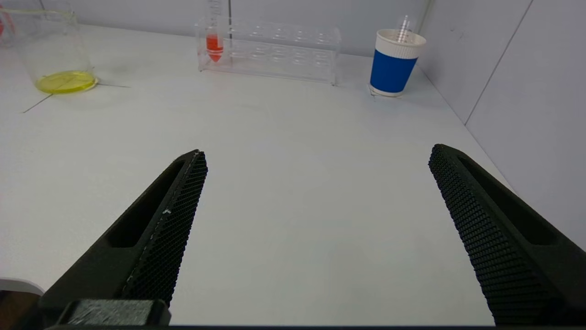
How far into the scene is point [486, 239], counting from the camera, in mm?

88

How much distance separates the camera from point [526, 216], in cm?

8.6

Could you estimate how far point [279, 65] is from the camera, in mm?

529

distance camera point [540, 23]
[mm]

331

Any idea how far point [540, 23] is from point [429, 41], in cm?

28.3

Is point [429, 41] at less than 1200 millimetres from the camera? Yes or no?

yes

